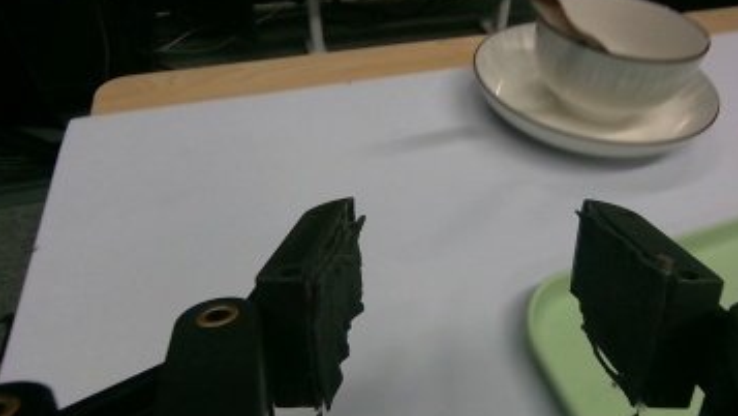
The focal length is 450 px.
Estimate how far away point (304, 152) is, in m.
0.302
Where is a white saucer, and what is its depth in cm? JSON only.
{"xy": [670, 116], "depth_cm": 32.3}
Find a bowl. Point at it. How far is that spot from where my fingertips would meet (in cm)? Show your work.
Where the fingertips would meet: pixel (466, 245), depth ~ 11.2 cm
Bowl: pixel (610, 83), depth ~ 28.3 cm
Ahead = object depth - fingertip depth = 28.3 - 11.2 = 17.1 cm
Right of the fingertips ~ 10.8 cm
Down from the fingertips ~ -9.2 cm
Straight-line distance = sqrt(ahead**2 + right**2 + down**2) = sqrt(17.1**2 + 10.8**2 + (-9.2)**2) = 22.2 cm
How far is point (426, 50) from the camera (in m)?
0.461
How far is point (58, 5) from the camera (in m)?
1.041
